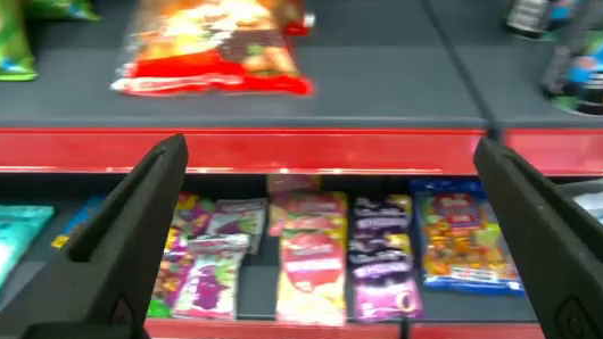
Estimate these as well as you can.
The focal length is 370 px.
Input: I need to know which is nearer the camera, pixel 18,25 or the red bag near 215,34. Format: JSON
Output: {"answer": "red bag near 215,34"}
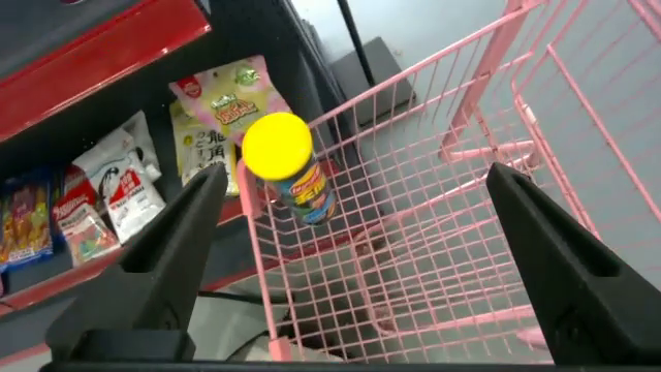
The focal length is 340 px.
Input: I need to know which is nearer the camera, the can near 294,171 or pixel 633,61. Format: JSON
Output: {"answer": "can near 294,171"}
